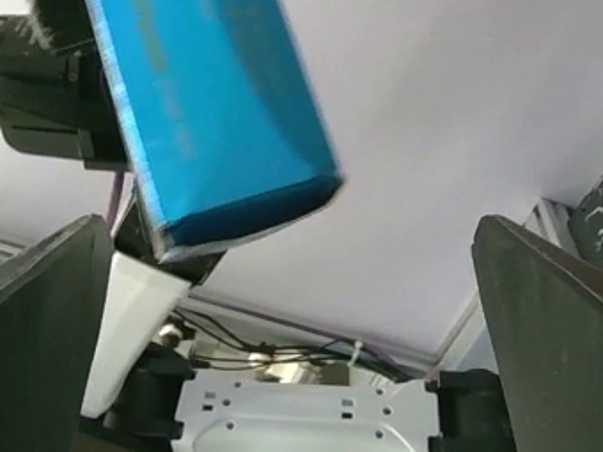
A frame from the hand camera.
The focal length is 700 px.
[request] Should the end effector go left or right so it's aligned with the blue carton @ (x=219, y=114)?
[reply] left
[request] Determine the axial distance between the fingertips and the blue carton.
[reply] 1.2 cm
